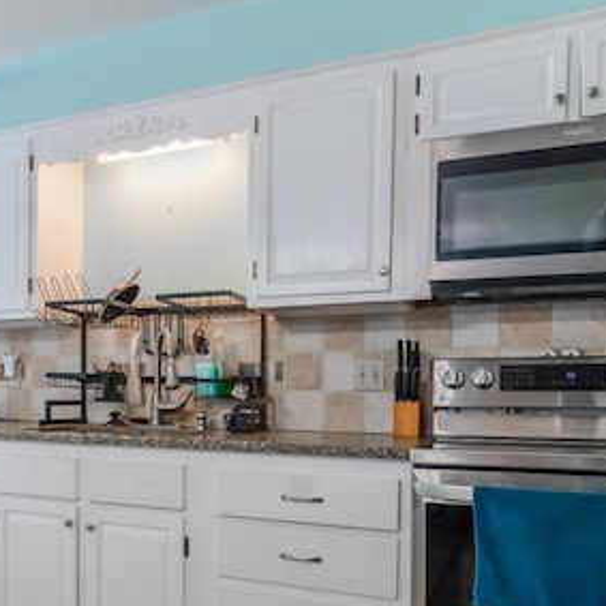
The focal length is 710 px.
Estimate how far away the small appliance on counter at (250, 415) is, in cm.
268.4
